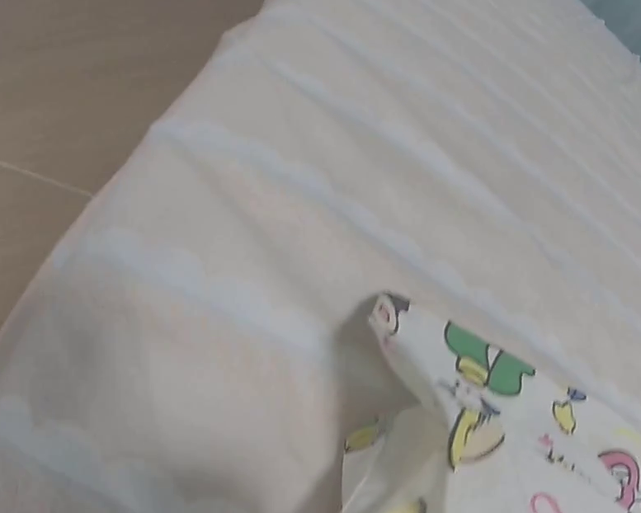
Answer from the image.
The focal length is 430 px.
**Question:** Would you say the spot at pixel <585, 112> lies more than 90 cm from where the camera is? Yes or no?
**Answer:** No.

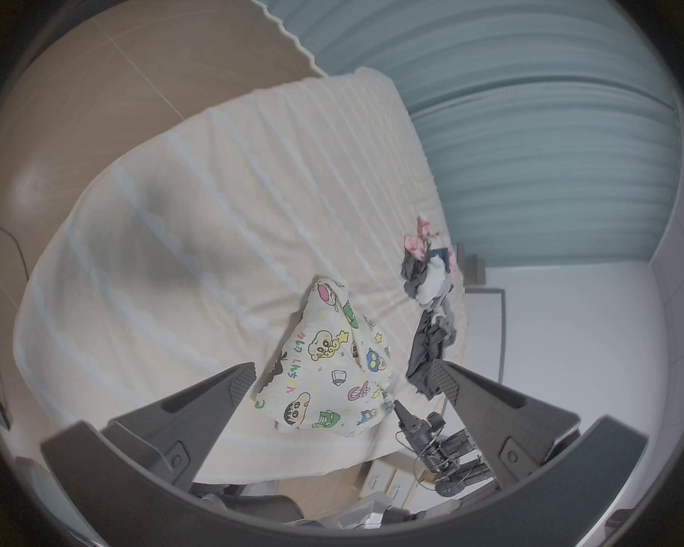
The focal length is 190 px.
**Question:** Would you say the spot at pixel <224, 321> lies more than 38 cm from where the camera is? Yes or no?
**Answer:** No.

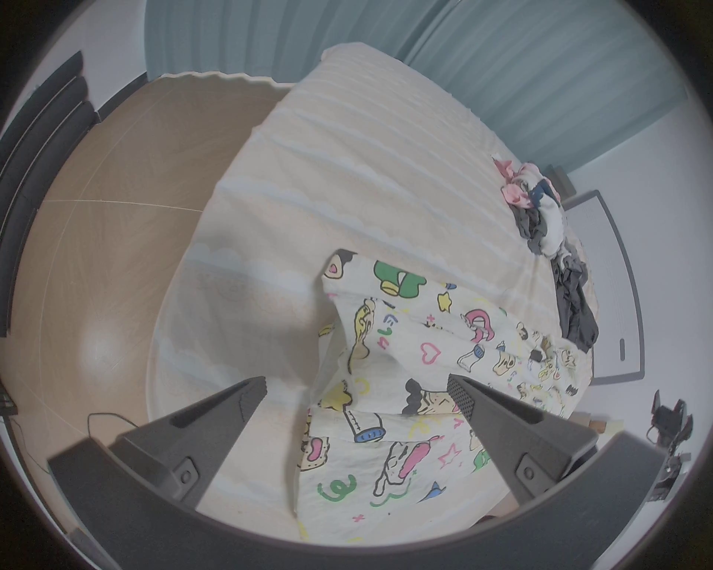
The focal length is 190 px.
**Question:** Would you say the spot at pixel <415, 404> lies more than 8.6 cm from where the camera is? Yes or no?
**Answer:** Yes.

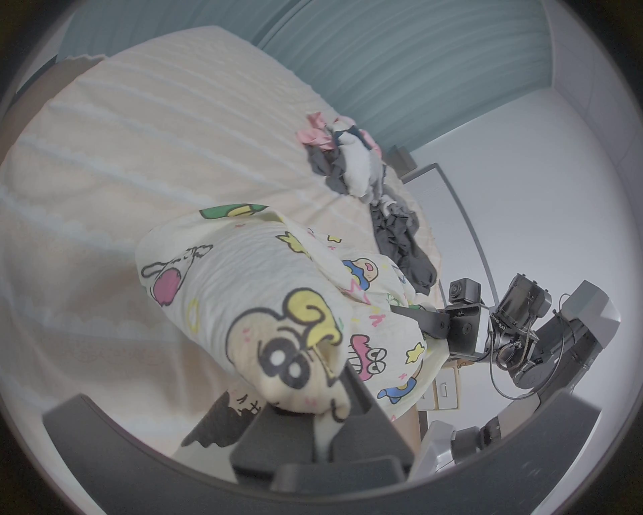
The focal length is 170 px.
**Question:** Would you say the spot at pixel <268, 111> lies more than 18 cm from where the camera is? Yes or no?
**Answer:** Yes.

